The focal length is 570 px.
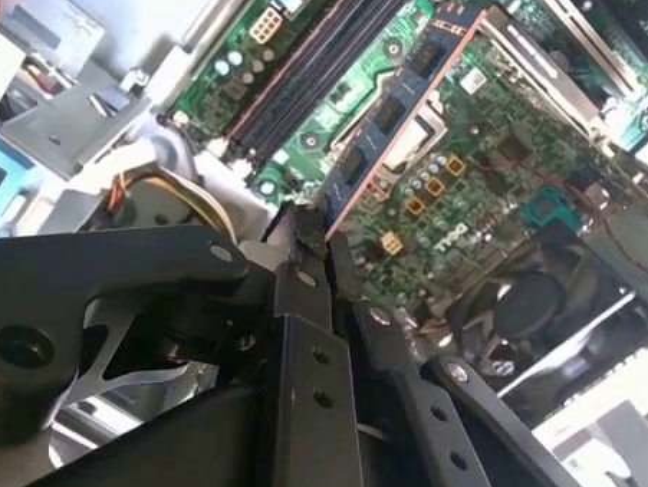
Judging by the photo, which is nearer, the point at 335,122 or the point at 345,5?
the point at 345,5

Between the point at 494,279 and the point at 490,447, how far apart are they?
27.1cm

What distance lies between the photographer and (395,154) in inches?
14.78

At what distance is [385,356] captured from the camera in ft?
0.354

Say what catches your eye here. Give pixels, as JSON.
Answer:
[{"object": "ram", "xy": [398, 121]}]

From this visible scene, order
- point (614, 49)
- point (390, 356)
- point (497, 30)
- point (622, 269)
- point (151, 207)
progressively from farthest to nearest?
point (151, 207) → point (614, 49) → point (622, 269) → point (497, 30) → point (390, 356)

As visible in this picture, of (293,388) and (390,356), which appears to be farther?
(390,356)

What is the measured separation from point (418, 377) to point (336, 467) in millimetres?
36

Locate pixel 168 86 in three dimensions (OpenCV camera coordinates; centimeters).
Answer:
(-9.9, -9.9, 36.0)

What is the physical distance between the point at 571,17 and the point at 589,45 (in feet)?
0.069

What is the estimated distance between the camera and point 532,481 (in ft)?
0.300

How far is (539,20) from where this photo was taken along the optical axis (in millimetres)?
351

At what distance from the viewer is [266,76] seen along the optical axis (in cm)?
35.1

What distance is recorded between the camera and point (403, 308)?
0.434 metres

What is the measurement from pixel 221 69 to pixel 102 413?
0.208 metres

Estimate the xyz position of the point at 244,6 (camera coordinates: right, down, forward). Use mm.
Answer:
(-48, -143, 346)

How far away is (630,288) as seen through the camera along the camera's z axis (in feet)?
0.894

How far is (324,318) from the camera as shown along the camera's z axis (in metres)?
0.114
